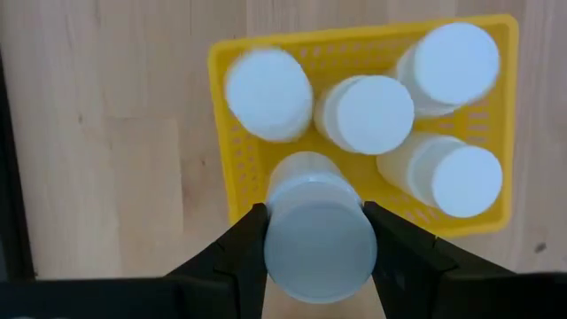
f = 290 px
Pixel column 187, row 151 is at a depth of 20 cm.
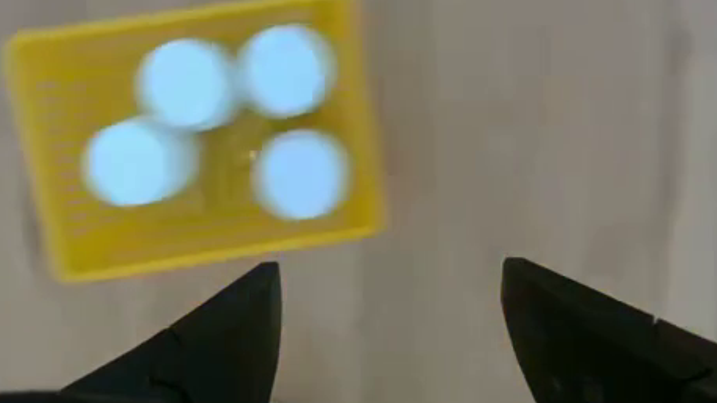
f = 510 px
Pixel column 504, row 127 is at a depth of 30 cm.
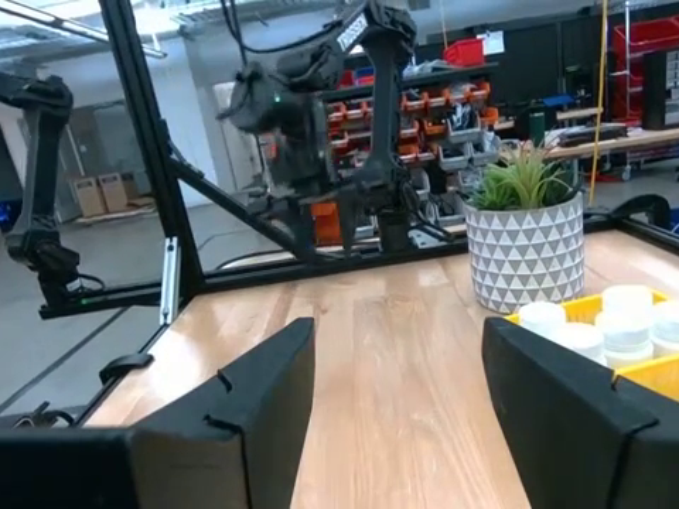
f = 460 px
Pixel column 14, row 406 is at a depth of 226 cm.
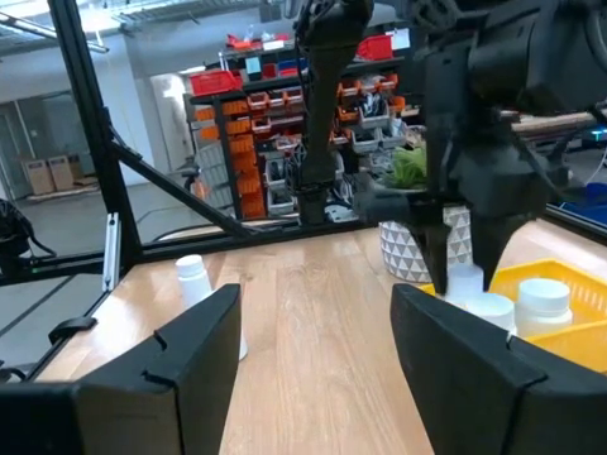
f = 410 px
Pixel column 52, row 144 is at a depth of 473 cm.
